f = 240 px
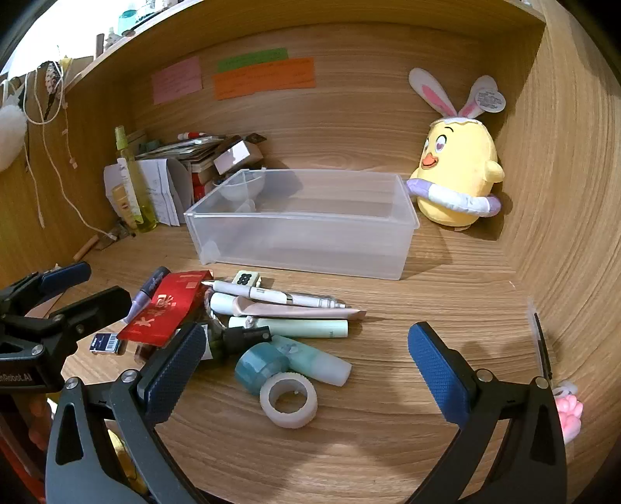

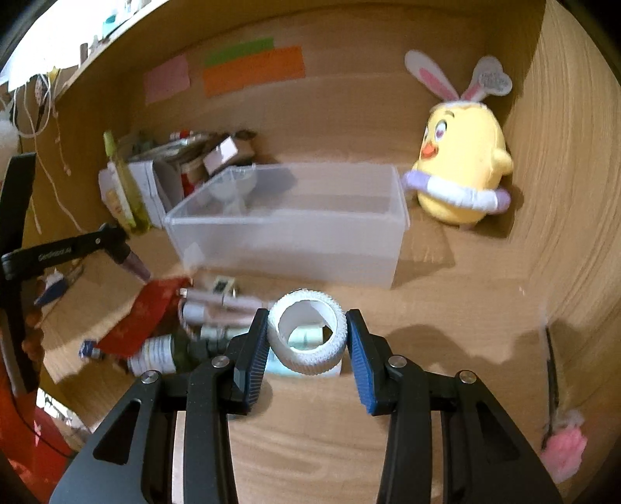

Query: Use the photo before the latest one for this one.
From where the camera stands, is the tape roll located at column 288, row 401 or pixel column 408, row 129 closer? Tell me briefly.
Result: the tape roll located at column 288, row 401
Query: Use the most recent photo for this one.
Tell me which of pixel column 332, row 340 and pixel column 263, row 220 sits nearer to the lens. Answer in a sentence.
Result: Pretty sure it's pixel column 332, row 340.
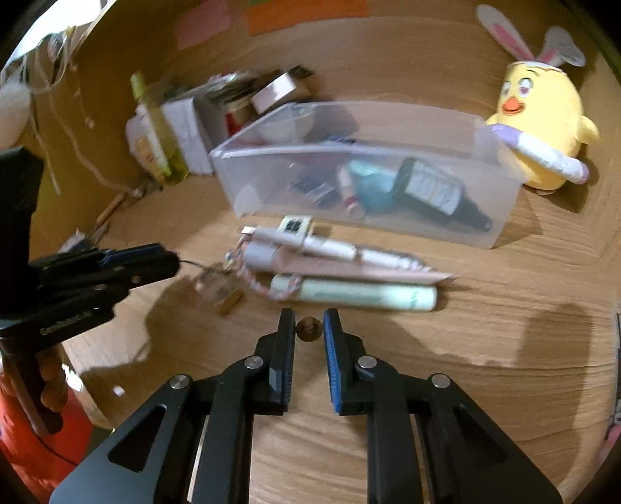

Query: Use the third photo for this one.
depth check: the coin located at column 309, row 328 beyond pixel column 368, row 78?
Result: no
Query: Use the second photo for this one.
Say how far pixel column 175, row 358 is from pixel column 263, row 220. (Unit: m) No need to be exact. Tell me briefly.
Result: Estimated: 0.14 meters.
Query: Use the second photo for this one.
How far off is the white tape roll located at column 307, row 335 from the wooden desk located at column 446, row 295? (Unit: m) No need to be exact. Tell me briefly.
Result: About 0.15 meters apart.
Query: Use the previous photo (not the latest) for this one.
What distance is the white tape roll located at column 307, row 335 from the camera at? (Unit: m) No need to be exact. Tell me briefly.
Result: 0.18 meters, roughly.
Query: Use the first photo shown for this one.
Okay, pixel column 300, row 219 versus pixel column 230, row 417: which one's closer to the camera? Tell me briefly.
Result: pixel column 230, row 417
